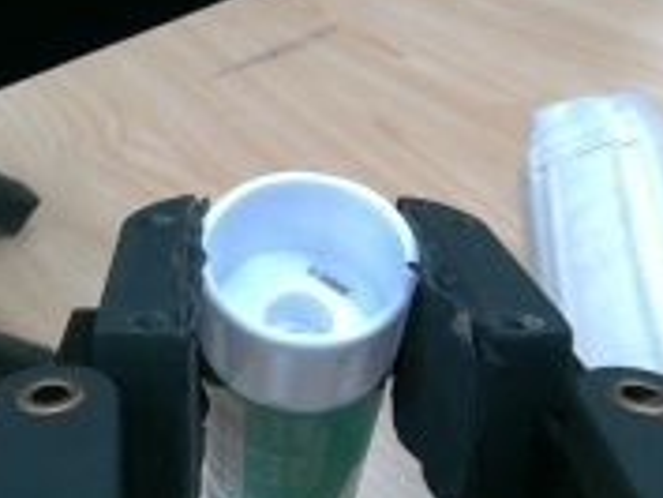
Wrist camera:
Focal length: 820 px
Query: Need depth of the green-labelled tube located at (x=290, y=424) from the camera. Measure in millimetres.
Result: Roughly 95 mm
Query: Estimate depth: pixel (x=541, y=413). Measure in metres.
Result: Roughly 0.080 m
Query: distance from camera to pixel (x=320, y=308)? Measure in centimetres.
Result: Roughly 9.6 cm
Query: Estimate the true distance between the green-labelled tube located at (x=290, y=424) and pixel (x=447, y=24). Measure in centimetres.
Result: Roughly 42.3 cm
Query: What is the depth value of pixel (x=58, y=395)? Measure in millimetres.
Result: Roughly 68 mm
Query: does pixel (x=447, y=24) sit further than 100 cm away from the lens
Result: No
